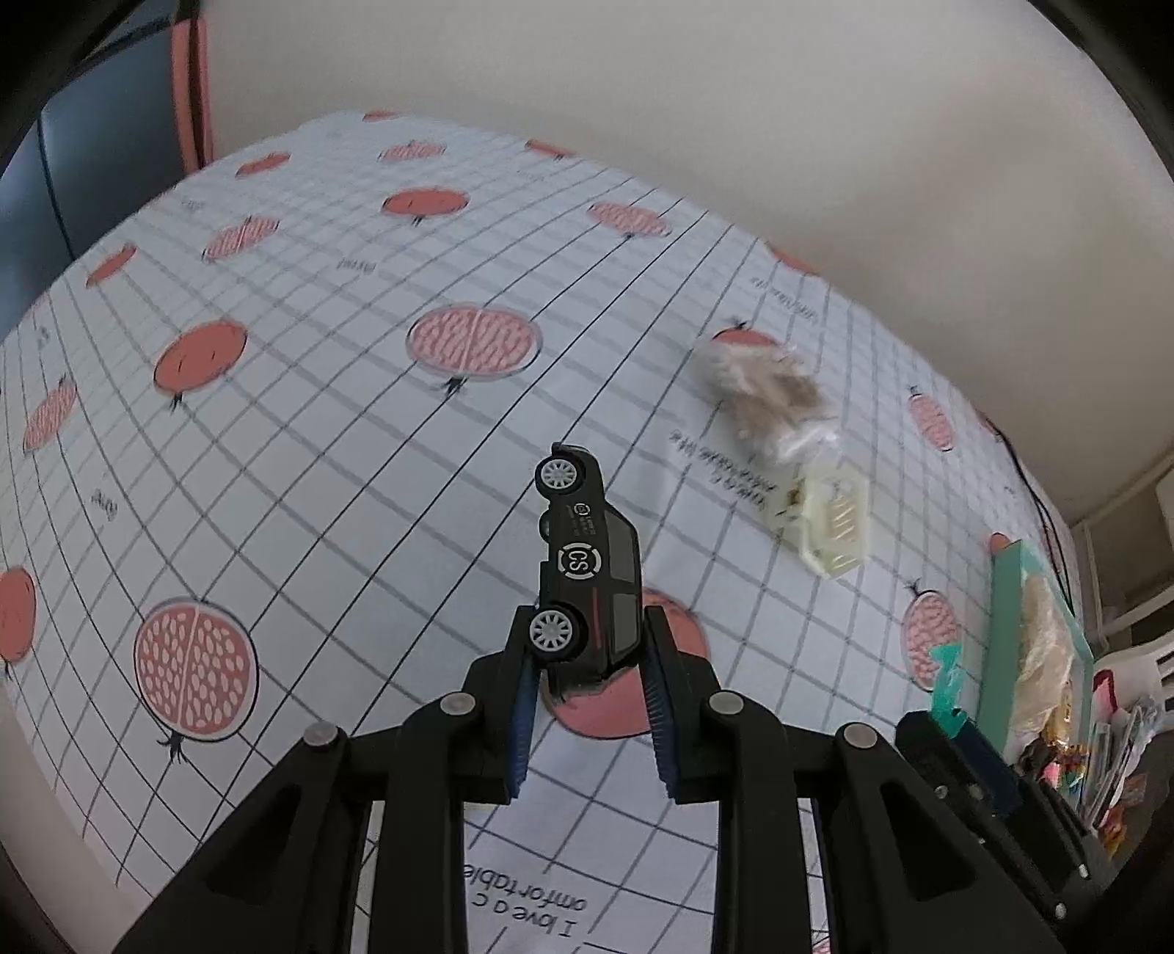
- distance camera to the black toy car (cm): 10.0
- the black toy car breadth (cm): 2.4
